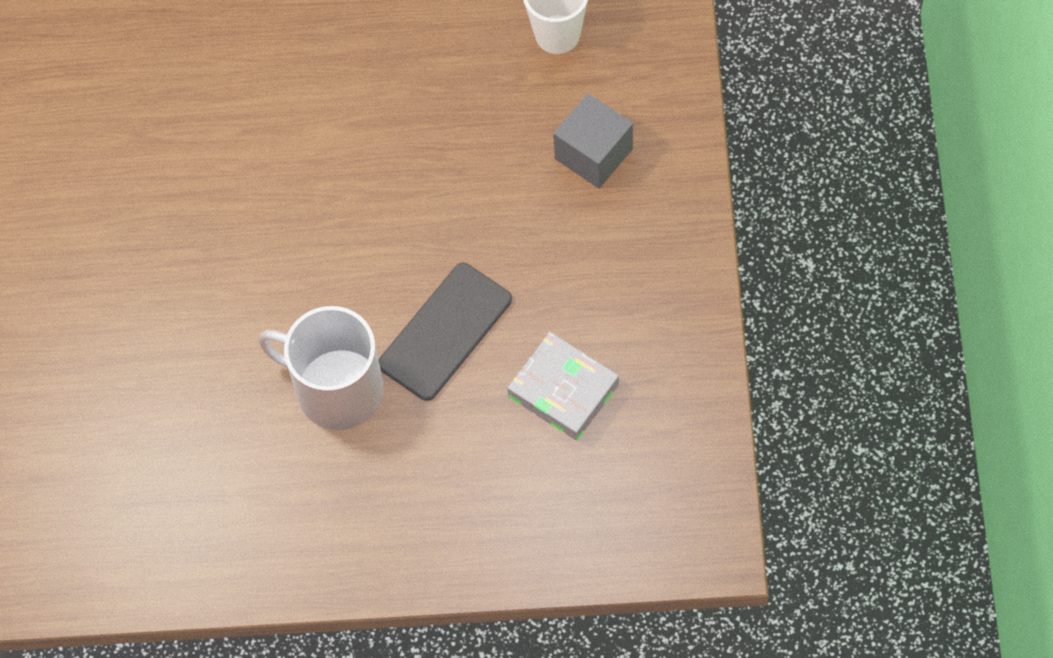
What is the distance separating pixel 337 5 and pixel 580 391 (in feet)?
1.71

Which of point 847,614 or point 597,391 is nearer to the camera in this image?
point 597,391

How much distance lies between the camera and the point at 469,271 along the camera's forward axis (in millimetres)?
2725

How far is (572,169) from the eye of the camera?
9.095 ft

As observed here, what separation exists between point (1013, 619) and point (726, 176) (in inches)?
31.09

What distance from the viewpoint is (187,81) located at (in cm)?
283.2

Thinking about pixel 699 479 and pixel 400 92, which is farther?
pixel 400 92

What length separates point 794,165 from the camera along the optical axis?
11.923 feet

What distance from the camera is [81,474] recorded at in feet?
8.73

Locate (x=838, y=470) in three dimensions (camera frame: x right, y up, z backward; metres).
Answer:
(0.398, -0.180, -3.460)

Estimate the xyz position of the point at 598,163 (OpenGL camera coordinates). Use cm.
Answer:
(7.2, 16.6, -271.3)

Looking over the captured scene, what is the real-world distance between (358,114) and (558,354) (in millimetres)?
351

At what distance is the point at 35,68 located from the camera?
284.4 cm

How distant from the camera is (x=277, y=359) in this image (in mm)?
2668

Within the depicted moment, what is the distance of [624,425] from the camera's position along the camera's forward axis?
266.2cm

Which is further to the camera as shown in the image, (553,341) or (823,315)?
(823,315)

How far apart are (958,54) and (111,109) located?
114.0 centimetres
